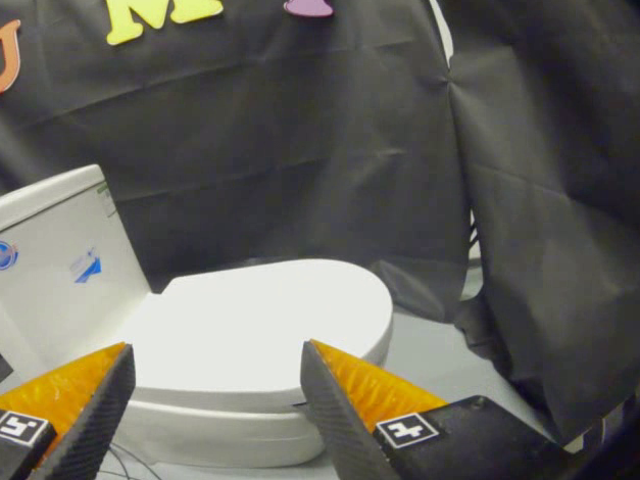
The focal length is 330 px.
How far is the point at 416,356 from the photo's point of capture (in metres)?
0.95

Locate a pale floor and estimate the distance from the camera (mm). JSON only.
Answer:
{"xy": [431, 358], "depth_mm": 922}

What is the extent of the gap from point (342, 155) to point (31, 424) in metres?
1.08

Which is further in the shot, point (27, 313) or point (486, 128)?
point (486, 128)

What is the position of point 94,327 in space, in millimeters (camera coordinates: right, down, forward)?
(-385, 191, 466)

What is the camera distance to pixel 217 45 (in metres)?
0.79

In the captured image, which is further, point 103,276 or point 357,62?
point 357,62

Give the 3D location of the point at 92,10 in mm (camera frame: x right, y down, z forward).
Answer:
(-669, -878, 613)

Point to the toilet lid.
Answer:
(257, 327)

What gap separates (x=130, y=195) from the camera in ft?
3.29

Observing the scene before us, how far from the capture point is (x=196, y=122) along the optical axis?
2.993 ft

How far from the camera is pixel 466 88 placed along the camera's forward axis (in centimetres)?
73.7

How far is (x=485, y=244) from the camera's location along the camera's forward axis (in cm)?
83.9

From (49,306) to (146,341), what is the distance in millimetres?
173

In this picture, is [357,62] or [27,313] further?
[357,62]

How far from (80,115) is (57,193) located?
643 millimetres

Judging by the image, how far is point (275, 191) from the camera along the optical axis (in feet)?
3.58

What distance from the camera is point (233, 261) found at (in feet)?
3.98

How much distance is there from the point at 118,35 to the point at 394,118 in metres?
0.92
